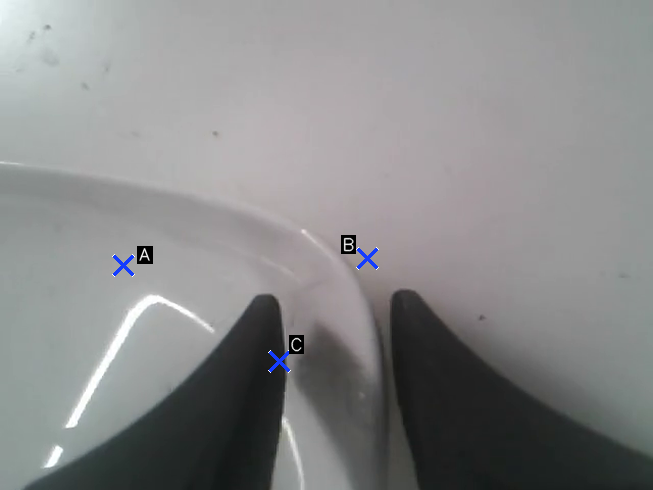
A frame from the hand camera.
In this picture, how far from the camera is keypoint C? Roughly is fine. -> 5 inches
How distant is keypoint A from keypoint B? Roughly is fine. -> 3 inches
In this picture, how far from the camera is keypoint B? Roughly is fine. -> 6 inches
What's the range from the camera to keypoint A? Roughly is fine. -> 7 inches
